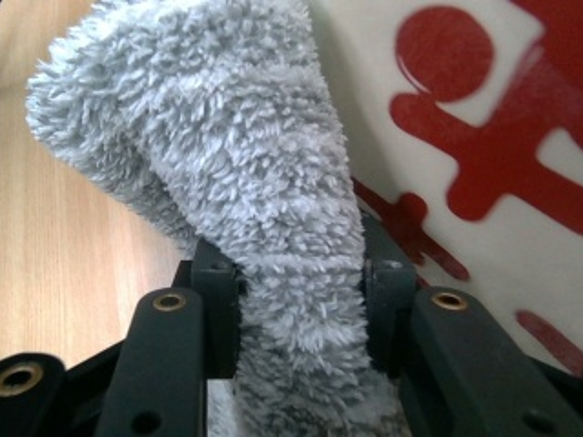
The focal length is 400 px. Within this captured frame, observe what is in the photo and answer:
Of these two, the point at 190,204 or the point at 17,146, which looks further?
the point at 17,146

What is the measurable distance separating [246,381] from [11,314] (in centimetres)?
16.9

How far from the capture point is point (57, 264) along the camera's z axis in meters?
0.193

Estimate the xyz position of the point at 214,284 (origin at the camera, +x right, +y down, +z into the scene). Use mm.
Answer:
(-15, 13, 77)

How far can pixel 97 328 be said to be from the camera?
17.6 cm

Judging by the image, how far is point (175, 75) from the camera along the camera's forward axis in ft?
0.261

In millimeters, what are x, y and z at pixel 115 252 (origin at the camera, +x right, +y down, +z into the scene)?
(-87, 17, 188)

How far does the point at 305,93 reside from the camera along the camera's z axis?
0.082 metres

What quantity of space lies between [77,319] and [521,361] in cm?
18.3

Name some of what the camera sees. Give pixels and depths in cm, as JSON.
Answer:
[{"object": "cloth", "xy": [234, 137], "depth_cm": 7.9}]

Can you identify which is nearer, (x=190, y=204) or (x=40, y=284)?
(x=190, y=204)

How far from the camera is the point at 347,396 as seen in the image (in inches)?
3.23

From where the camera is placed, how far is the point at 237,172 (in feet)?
0.263

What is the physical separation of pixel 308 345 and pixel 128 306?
12.5 cm

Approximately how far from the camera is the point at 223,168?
0.080 metres

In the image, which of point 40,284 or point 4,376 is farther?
point 40,284

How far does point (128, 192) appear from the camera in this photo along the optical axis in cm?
9.5
